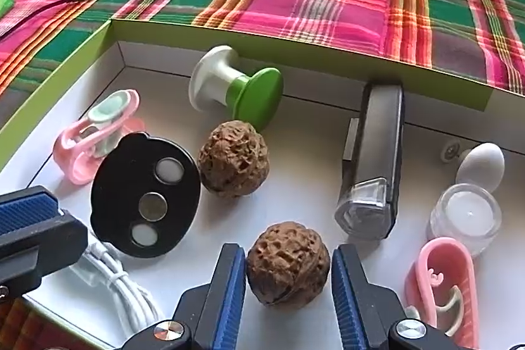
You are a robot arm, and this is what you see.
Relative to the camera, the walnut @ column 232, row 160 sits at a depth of 14.2 cm.
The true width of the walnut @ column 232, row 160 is 2.7 cm.
